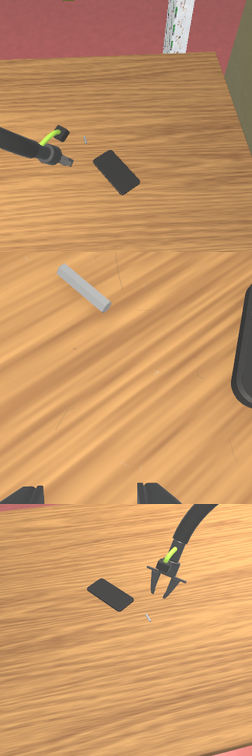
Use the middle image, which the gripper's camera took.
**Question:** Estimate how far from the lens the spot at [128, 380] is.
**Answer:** approx. 133 millimetres

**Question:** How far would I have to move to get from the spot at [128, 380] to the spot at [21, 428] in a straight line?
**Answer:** approx. 50 millimetres

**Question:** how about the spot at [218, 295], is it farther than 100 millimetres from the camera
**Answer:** yes

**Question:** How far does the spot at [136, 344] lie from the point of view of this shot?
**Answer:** approx. 140 millimetres

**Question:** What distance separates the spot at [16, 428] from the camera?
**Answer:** approx. 118 millimetres

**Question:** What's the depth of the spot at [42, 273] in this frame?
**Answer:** approx. 145 millimetres

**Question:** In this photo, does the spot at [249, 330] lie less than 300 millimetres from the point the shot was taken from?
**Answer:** yes

